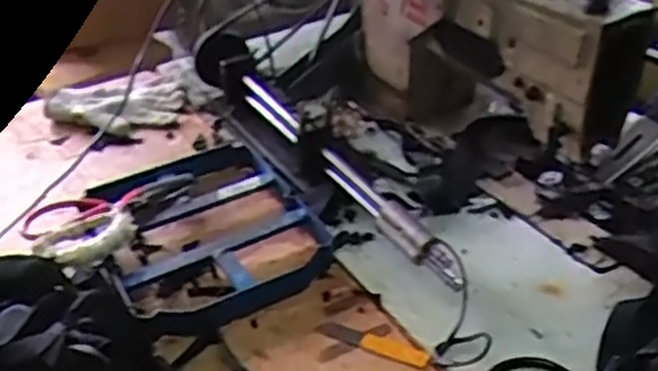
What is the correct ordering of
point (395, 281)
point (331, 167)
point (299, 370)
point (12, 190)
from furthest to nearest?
point (12, 190)
point (331, 167)
point (395, 281)
point (299, 370)

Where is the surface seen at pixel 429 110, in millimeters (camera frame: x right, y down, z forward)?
(128, -95, 950)

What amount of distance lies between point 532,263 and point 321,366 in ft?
0.86

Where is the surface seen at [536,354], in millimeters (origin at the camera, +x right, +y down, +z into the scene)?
(189, 154, 677)

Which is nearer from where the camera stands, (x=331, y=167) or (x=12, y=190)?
(x=331, y=167)

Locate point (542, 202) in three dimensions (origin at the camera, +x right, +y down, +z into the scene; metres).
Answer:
(0.236, 0.018, 0.827)

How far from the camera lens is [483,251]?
2.657 ft

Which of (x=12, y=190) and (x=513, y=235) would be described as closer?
(x=513, y=235)

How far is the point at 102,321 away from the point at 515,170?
52.3 cm

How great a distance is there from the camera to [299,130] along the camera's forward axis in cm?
85.0

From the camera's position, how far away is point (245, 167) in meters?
0.86

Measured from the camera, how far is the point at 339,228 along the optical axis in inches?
32.47

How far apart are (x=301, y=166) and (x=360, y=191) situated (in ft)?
0.34

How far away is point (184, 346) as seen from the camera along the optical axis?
2.307ft

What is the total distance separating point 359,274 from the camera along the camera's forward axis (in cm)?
76.1

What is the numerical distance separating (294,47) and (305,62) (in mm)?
27

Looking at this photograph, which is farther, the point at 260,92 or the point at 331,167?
the point at 260,92

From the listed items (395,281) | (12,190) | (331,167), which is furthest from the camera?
(12,190)

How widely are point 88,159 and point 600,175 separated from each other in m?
0.62

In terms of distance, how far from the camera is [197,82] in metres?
1.03

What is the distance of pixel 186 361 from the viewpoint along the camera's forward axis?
69.9 centimetres

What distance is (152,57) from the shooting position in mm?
1146

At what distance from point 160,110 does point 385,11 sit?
0.34m
